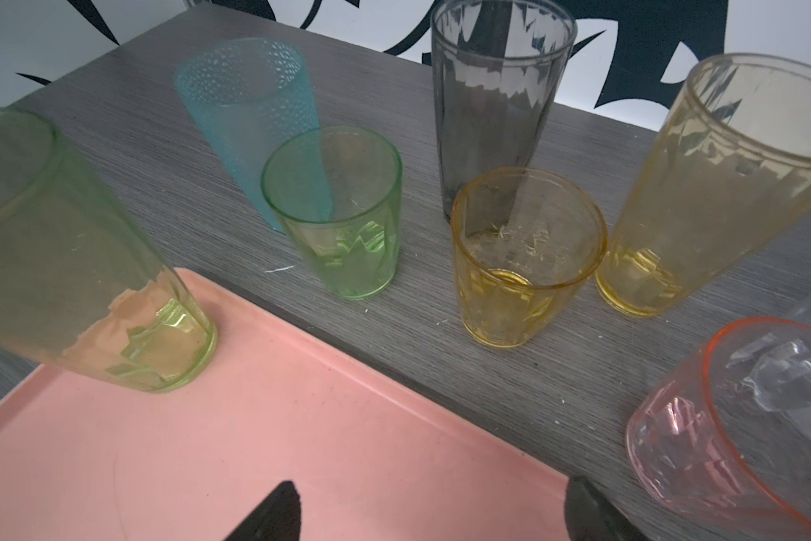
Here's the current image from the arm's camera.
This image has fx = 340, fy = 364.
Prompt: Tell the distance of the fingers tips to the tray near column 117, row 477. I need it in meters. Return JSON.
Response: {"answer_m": 0.220}

